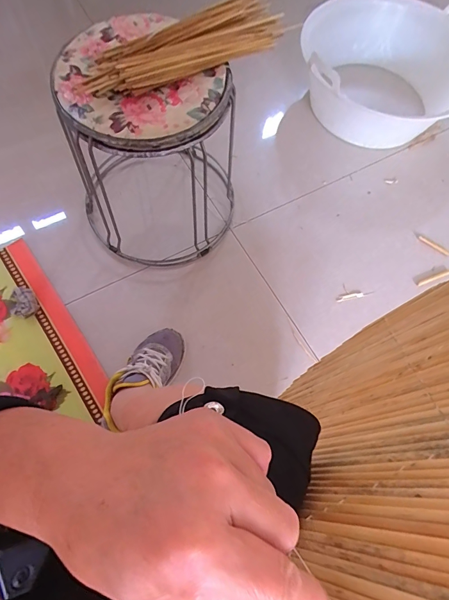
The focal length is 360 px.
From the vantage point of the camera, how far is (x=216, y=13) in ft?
2.06

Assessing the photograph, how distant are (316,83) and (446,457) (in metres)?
1.03

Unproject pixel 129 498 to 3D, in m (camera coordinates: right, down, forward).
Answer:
(-0.037, 0.077, 0.135)

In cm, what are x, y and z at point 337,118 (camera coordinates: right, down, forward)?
(31.2, -50.3, 102.6)

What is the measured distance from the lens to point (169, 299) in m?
0.81

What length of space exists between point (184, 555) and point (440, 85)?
131.9 centimetres

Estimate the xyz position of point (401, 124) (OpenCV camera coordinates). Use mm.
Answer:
(484, -480, 1019)

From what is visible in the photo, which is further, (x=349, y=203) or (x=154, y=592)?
(x=349, y=203)

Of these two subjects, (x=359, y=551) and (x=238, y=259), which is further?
(x=238, y=259)

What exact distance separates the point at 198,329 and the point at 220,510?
667 millimetres

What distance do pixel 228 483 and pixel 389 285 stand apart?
2.673 feet

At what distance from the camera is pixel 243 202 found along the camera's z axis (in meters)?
0.91

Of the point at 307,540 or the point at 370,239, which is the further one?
the point at 370,239

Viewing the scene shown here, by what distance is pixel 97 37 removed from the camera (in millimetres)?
634

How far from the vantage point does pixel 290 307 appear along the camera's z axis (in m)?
0.81

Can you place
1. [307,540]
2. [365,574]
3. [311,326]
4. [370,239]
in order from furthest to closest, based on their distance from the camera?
[370,239], [311,326], [307,540], [365,574]

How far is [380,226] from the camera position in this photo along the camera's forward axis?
91.9 centimetres

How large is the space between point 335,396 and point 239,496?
35.5 cm

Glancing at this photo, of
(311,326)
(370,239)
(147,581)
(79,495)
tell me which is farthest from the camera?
(370,239)

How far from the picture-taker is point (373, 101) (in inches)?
43.05

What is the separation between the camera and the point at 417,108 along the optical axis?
3.623 feet

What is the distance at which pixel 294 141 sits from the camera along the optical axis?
41.85 inches

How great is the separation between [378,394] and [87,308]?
0.63 meters
